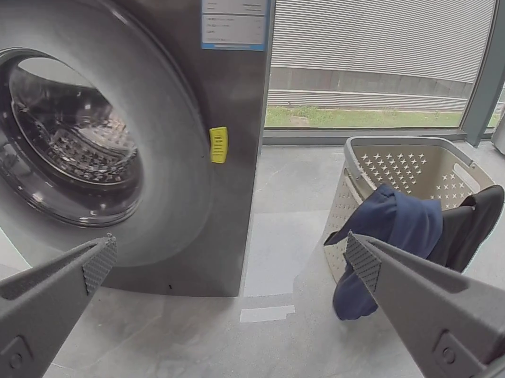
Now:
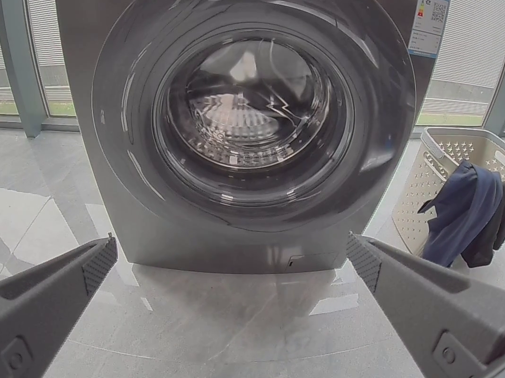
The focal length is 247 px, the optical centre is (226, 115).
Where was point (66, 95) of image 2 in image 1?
hidden
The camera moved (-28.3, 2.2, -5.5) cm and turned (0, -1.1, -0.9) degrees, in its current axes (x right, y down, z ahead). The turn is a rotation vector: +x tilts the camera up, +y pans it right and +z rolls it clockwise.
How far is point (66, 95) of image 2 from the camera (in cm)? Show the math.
Match in image 1: hidden, so can't triangulate
Depth ≈ 118.4 cm
